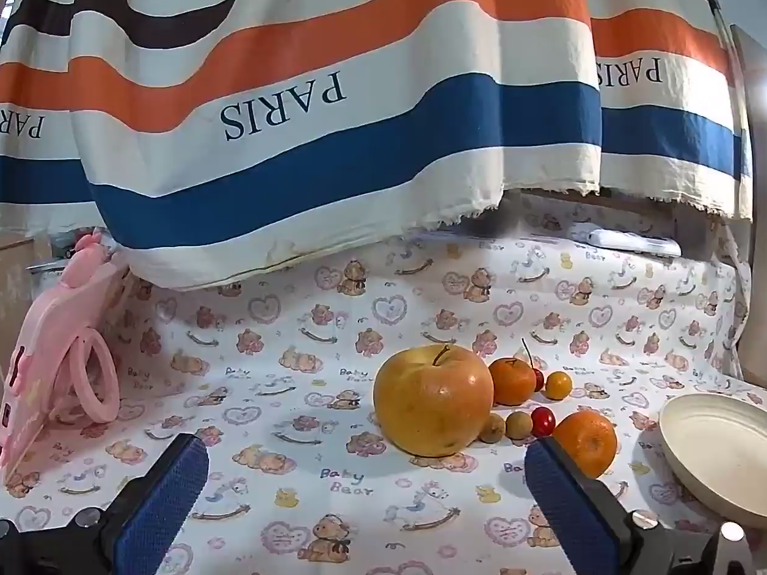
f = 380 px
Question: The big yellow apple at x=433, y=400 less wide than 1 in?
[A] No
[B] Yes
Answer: [A] No

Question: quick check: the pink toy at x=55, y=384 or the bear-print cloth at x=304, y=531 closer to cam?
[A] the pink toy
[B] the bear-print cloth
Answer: [B] the bear-print cloth

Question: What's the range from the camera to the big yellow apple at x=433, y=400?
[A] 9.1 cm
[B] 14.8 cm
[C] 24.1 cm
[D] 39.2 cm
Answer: [C] 24.1 cm

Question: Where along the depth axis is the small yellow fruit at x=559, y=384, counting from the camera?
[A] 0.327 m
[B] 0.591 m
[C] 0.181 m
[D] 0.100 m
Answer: [A] 0.327 m

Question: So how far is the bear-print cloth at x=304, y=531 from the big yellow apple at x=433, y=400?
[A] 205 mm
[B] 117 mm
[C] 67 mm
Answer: [B] 117 mm

